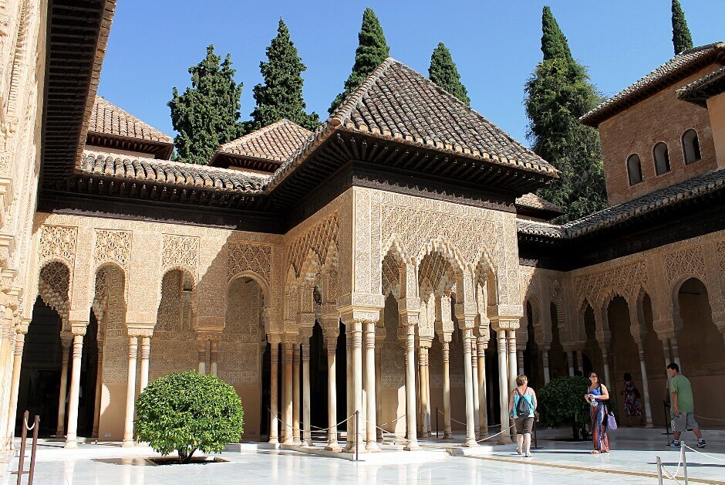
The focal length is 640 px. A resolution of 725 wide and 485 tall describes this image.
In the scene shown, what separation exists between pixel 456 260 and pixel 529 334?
917 centimetres

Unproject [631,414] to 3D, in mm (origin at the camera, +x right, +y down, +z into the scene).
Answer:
(5952, 3800, 14141)

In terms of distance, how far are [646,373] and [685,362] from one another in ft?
3.22

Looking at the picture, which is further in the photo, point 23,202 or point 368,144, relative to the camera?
point 368,144

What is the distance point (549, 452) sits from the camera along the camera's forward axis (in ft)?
33.4

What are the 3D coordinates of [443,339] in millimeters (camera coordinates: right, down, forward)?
(1728, 2075, 13688)

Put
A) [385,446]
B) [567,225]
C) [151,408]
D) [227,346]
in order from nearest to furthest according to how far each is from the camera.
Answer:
[151,408] → [385,446] → [227,346] → [567,225]

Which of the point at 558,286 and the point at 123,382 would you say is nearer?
the point at 123,382

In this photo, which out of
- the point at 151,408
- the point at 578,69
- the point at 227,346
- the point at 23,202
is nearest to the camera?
the point at 23,202

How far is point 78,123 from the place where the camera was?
8961mm

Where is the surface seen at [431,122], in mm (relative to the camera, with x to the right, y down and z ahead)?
(1202, -2088, 11117)

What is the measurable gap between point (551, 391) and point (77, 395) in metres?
8.67

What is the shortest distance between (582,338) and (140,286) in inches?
410

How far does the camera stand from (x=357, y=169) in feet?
33.4

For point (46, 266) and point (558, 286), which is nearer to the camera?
point (46, 266)

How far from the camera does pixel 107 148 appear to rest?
15.9 meters

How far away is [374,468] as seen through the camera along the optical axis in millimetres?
8375

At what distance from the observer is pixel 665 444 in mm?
10898

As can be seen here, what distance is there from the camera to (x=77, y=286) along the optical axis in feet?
36.4

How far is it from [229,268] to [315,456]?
4.12 meters

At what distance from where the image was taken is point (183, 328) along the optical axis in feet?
43.9

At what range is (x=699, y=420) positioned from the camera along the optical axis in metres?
14.9

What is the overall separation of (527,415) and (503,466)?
3.90ft
